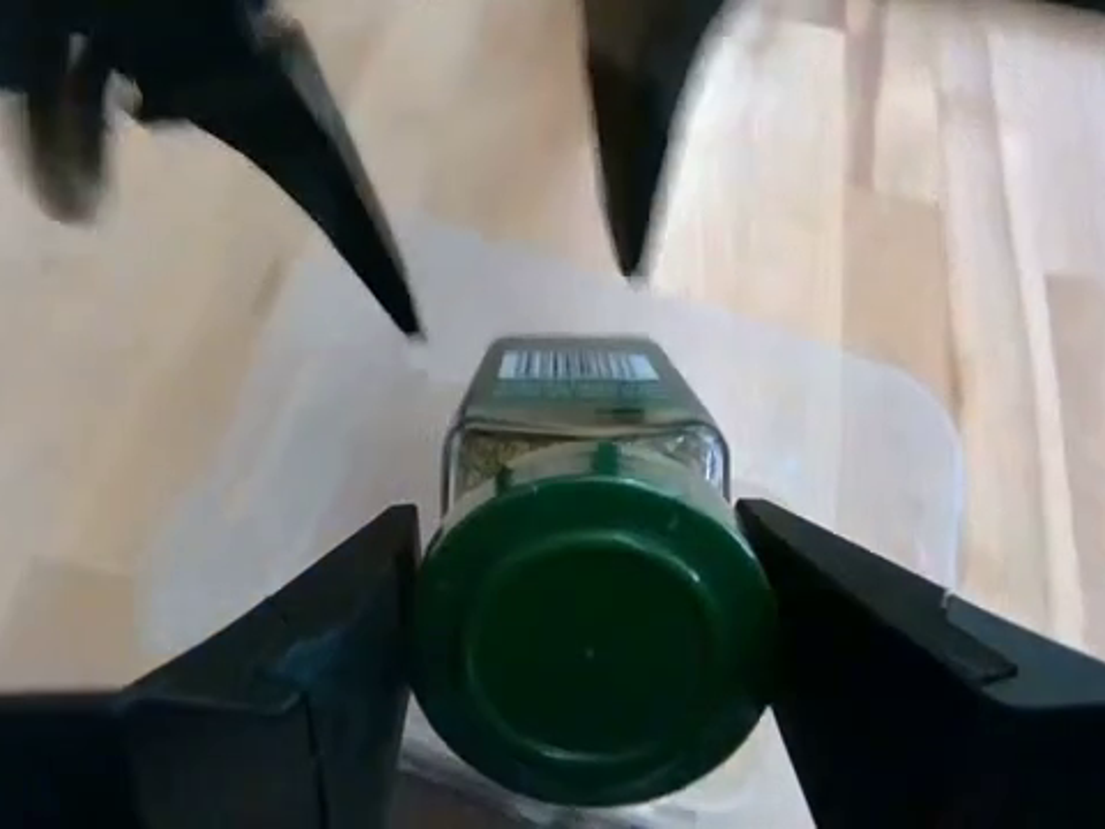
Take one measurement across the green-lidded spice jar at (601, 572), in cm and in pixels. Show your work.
True size ≈ 3.9 cm
Edge pixels: (417, 572), (765, 572)
Size in the image = 765 − 417 = 348 px
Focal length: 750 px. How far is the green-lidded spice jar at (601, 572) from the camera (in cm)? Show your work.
Depth = focal length × true size / size in the image = 750 × 3.9 / 348 = 8.4 cm
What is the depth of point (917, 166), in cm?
36.4
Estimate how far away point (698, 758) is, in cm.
8.8
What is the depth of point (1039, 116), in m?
0.385
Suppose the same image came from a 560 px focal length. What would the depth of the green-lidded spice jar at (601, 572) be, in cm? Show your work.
Depth = focal length × true size / size in the image = 560 × 3.9 / 348 = 6.3 cm
